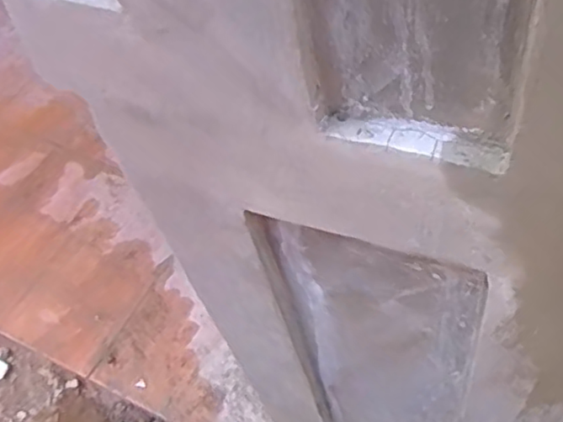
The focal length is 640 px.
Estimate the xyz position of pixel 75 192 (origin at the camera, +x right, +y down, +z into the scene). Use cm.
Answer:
(-40.7, -3.7, 134.0)

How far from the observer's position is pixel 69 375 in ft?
3.79

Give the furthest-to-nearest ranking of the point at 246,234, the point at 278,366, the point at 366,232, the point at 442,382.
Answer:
the point at 278,366 → the point at 442,382 → the point at 246,234 → the point at 366,232

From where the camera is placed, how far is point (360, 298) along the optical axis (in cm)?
53.0

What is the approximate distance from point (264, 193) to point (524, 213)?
17.4 centimetres

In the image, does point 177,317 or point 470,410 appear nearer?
point 470,410

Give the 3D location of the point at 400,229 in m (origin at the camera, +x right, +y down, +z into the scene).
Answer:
(0.075, 0.012, 0.399)

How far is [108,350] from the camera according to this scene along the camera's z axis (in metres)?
1.14

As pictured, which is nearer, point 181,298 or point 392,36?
point 392,36

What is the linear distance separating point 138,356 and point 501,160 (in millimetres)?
918

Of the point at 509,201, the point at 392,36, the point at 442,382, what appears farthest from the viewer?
the point at 442,382

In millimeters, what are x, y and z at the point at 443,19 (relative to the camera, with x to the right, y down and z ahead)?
(72, -85, 273)

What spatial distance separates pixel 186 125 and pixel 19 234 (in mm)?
1025

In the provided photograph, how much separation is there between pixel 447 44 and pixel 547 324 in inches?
9.26

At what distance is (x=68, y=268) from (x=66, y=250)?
42 mm

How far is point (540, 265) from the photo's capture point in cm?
36.5

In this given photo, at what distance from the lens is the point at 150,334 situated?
1.13 metres

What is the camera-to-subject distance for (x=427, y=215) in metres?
0.37

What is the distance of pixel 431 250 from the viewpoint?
0.41 meters

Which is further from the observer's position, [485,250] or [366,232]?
[366,232]

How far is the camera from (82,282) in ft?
4.07

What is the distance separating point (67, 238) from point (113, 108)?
0.94 meters

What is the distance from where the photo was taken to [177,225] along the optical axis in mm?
493
